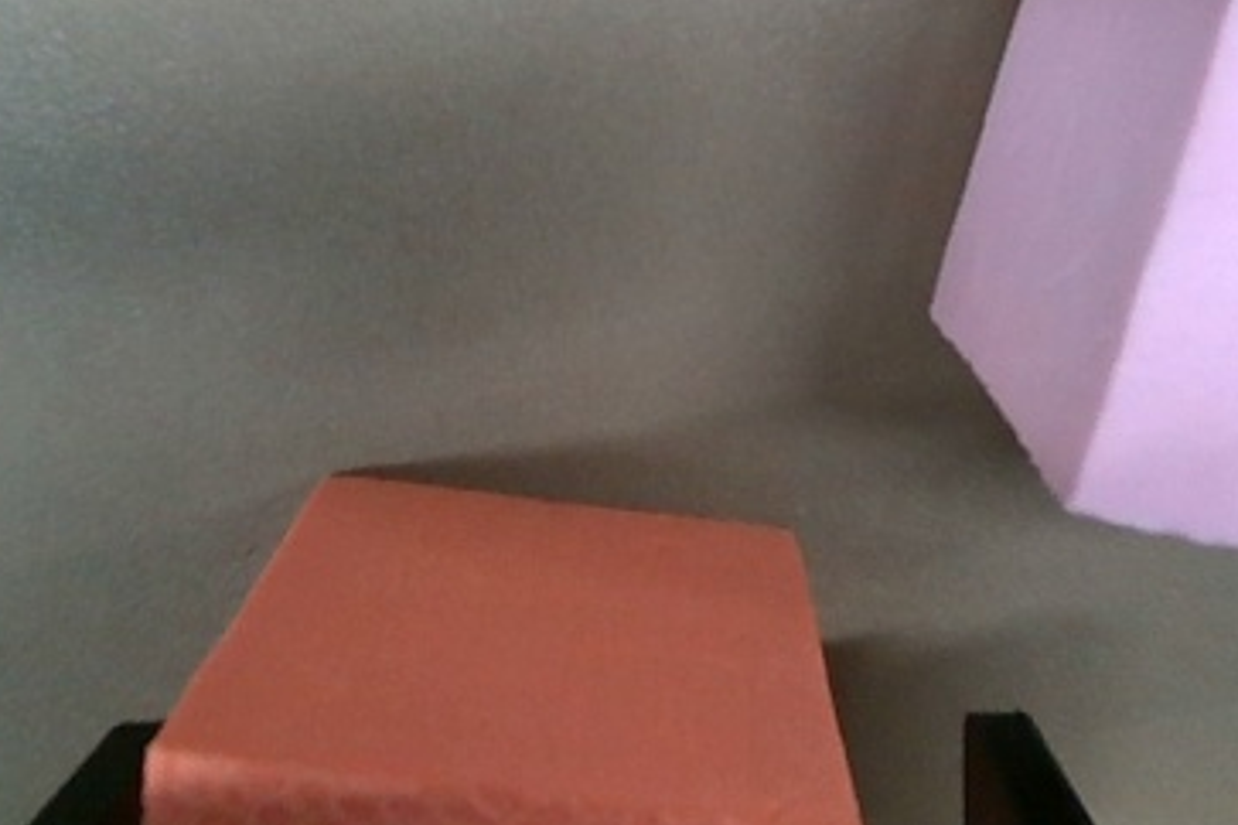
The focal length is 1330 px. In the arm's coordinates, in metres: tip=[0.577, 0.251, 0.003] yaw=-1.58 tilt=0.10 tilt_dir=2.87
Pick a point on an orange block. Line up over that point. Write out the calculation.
Orange block: at (492, 707)
Spot straight below the gripper: (584, 697)
Error right in the image ≈ -0.004 m
Error up in the image ≈ 0.027 m
Image right, in the arm's axes = (cos(yaw), sin(yaw)) = (cos(-1.58), sin(-1.58)) = (-0.009, -1.000)
Image up, in the arm's axes = (-sin(yaw), cos(yaw)) = (1.000, -0.009)
Move = error right * image right + error up * image up = -0.004 * (-0.009, -1.000) + 0.027 * (1.000, -0.009) = (0.027, 0.004) m
New position = tip + move = (0.577, 0.251) + (0.027, 0.004) = (0.604, 0.255) m
Length of the move = sqrt(0.027^2 + 0.004^2) = 0.027 m
Already lined up (within 0.02 m)? 0.027 >= 0.02, so no
